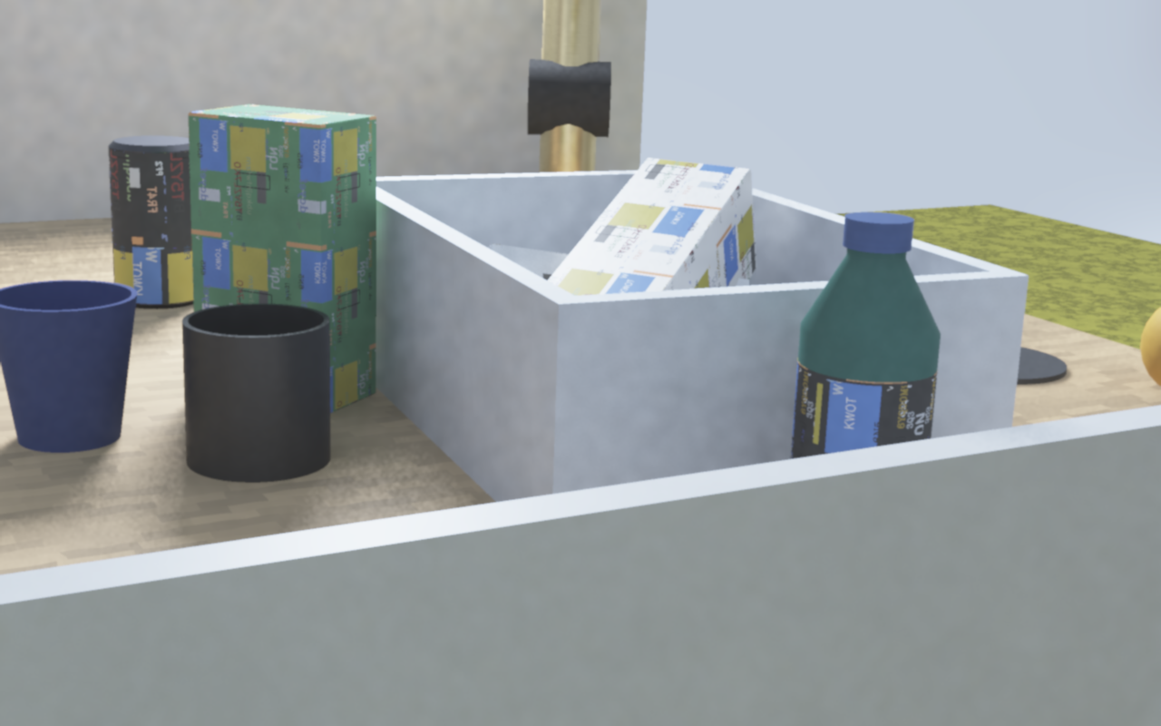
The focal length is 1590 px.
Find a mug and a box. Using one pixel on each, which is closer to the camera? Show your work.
Mug: at (257, 391), depth ≈ 81.4 cm
Box: at (290, 223), depth ≈ 91.9 cm
Comparison: 81.4 < 91.9
Closer: mug
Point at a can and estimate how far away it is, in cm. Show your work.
Position in the image: (151, 219)
Edges: (148, 136), (153, 309)
Span in the image = sqrt((153 - 148)^2 + (309 - 136)^2) = 173 px
Physical span ≈ 12.7 cm
Distance = focal length * physical span / span in the image = 1590 * 12.7 / 173 = 116.7 cm
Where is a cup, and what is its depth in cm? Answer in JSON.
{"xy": [66, 361], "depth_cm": 84.2}
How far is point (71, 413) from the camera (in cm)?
85.4
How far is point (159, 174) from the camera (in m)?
1.159
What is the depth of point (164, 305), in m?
1.185
